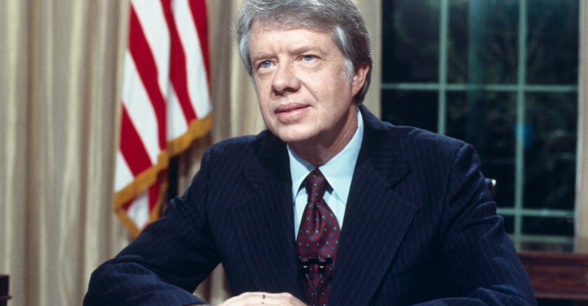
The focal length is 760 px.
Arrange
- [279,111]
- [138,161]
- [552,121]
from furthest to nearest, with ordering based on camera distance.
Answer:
1. [552,121]
2. [138,161]
3. [279,111]

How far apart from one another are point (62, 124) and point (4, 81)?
39 cm

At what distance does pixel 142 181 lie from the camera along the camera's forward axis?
3.51m

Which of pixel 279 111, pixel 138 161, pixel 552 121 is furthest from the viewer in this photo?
pixel 552 121

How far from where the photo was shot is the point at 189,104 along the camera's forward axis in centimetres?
355

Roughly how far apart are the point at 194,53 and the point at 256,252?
1.81 m

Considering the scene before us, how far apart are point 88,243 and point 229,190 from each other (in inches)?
83.5

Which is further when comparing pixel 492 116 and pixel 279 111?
pixel 492 116

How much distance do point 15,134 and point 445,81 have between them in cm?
234

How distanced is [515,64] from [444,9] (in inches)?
19.5

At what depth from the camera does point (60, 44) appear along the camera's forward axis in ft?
13.0

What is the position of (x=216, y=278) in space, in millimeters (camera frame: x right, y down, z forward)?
(-391, 632, 3790)

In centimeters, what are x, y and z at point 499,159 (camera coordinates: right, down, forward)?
(113, 4, 417)

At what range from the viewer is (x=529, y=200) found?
13.7 feet

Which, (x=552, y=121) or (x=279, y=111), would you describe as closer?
(x=279, y=111)

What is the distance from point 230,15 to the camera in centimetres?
379

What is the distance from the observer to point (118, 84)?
3.88 meters

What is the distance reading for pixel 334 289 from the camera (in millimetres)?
1781

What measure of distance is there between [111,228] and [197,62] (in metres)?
1.04

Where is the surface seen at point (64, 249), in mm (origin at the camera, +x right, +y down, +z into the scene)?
(-1204, 508, 3982)

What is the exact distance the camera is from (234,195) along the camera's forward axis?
203 cm

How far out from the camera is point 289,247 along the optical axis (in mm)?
1880

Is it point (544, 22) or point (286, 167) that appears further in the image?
point (544, 22)
